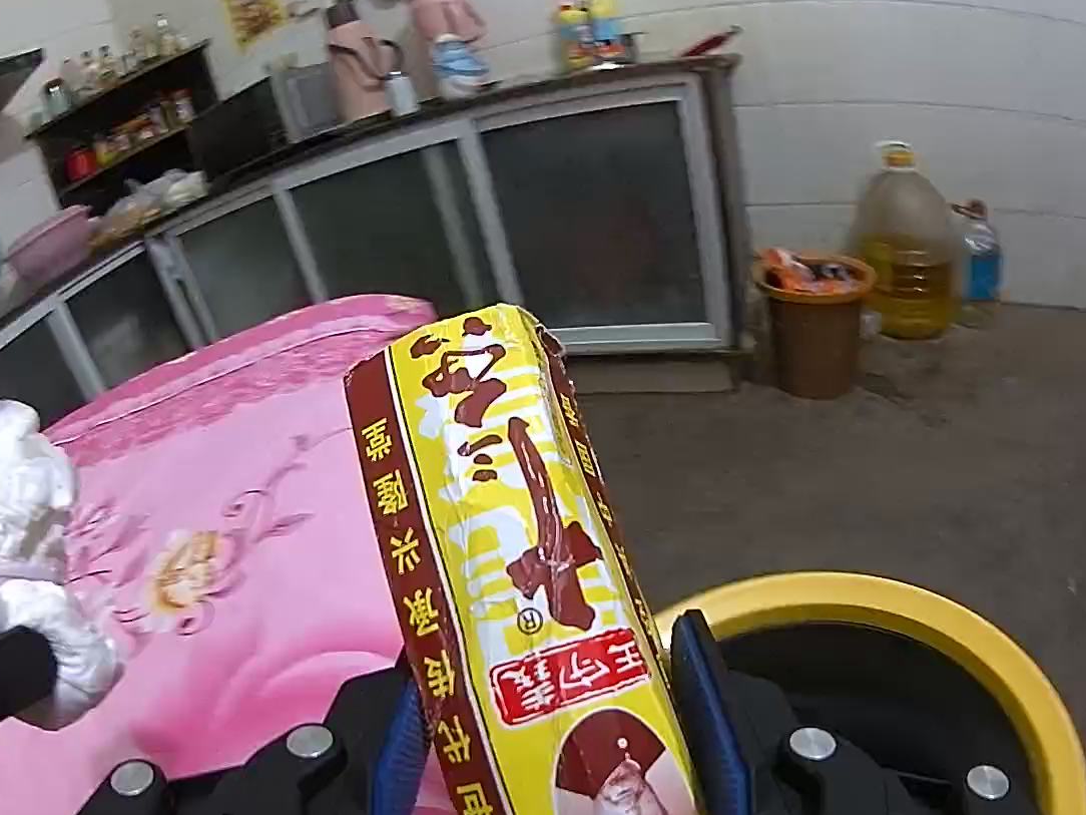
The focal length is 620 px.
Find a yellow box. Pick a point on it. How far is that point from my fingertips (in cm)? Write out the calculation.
Where the fingertips would meet: at (565, 637), depth ~ 12.9 cm
Yellow box: at (524, 619), depth ~ 9.0 cm
Ahead = object depth - fingertip depth = 9.0 - 12.9 = -3.9 cm
Right of the fingertips ~ -0.6 cm
Down from the fingertips ~ -1.4 cm
Total distance = sqrt(ahead**2 + right**2 + down**2) = sqrt((-3.9)**2 + (-0.6)**2 + (-1.4)**2) = 4.2 cm
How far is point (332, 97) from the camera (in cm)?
158.6
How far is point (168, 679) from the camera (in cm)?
29.1
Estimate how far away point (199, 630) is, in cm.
32.2
